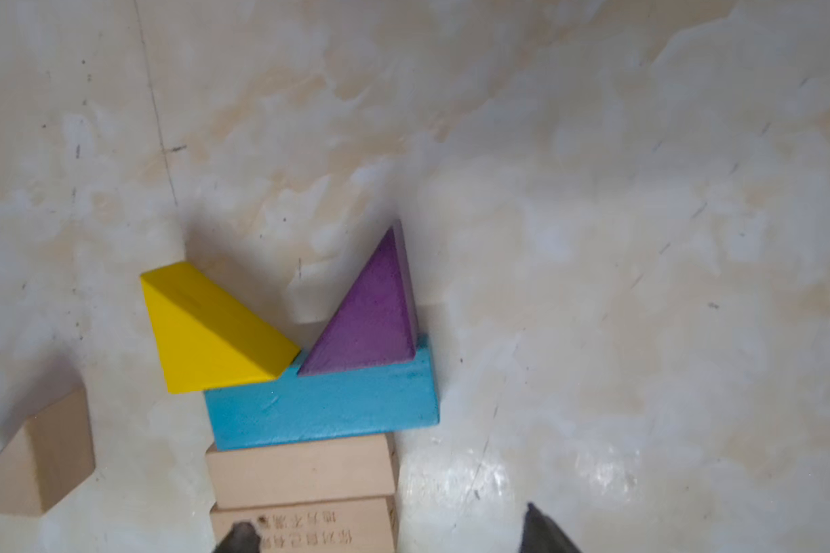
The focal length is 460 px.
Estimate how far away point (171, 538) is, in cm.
21.1
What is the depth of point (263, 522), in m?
0.19
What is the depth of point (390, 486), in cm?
17.7
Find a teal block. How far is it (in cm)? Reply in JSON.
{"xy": [386, 397], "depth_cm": 16.9}
